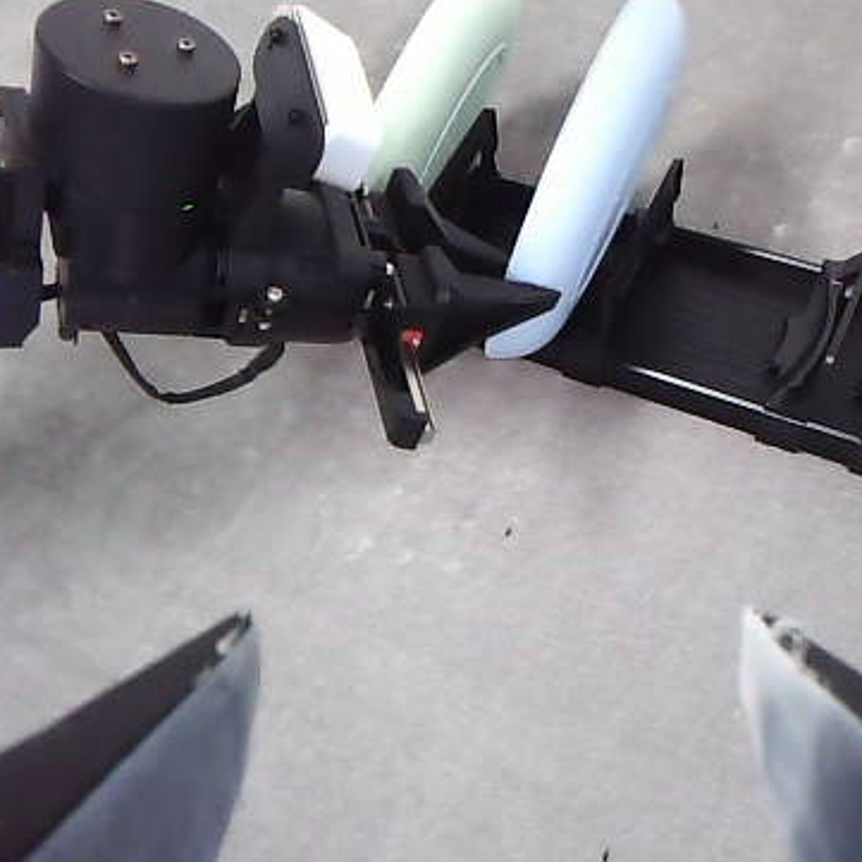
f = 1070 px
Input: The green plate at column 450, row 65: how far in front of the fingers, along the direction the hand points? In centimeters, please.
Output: About 41.6 centimeters.
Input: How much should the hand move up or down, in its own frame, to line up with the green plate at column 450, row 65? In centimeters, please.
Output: Shift 5.1 centimeters up.
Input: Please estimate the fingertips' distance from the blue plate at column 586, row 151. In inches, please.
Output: Distance is 13.6 inches.
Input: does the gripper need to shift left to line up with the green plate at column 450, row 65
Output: Yes.
